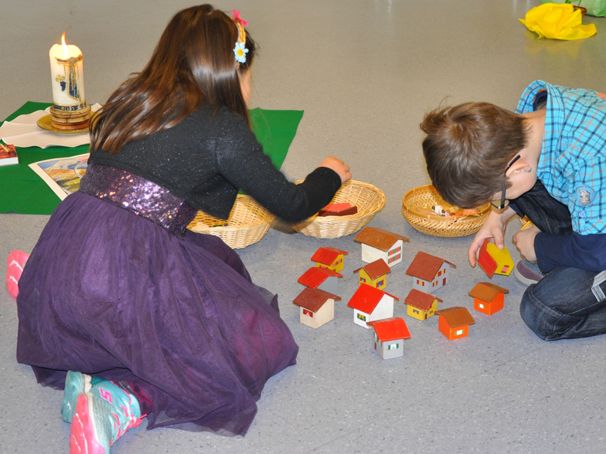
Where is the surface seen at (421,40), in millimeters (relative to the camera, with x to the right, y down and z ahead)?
(648, -1024, 3471)

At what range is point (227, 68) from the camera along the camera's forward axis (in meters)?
1.12

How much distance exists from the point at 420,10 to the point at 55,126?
2631 millimetres

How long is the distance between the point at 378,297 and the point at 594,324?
0.45 meters

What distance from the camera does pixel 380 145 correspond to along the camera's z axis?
2.26 m

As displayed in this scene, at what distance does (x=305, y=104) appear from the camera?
2.67 metres

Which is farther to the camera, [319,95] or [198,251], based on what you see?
[319,95]

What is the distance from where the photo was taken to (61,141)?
2.32 metres

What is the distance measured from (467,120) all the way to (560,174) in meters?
0.23

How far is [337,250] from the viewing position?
157 centimetres

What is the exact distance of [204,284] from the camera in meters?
1.20

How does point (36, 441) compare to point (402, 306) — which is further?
point (402, 306)

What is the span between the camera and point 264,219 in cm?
165

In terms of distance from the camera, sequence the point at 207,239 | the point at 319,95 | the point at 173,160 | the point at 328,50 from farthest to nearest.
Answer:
the point at 328,50 → the point at 319,95 → the point at 207,239 → the point at 173,160

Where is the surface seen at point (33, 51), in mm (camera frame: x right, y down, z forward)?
(-1439, -937, 3384)

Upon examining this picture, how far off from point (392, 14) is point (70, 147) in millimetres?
2475

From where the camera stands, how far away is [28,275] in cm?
123

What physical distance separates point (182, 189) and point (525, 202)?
2.60 feet

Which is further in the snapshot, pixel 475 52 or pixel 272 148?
pixel 475 52

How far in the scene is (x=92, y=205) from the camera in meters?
1.16

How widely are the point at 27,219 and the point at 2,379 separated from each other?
0.69 m

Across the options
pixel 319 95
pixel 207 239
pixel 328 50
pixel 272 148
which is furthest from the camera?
pixel 328 50

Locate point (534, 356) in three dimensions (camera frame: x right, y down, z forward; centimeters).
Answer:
(47, 27, 130)
